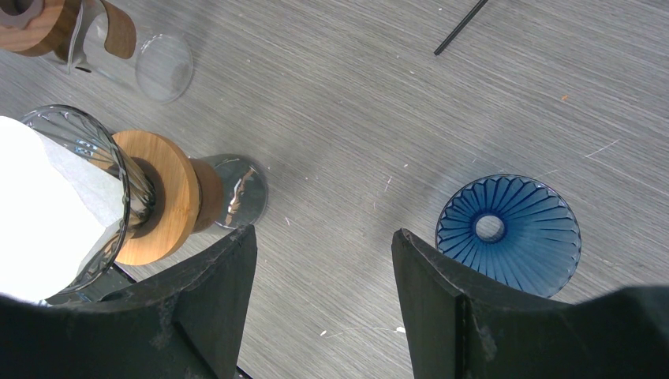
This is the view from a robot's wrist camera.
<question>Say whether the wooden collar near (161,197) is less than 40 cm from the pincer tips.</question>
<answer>yes</answer>
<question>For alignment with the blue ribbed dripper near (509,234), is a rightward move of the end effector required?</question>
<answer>yes</answer>
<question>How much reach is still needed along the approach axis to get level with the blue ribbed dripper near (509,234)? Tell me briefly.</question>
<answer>8.5 cm forward.</answer>
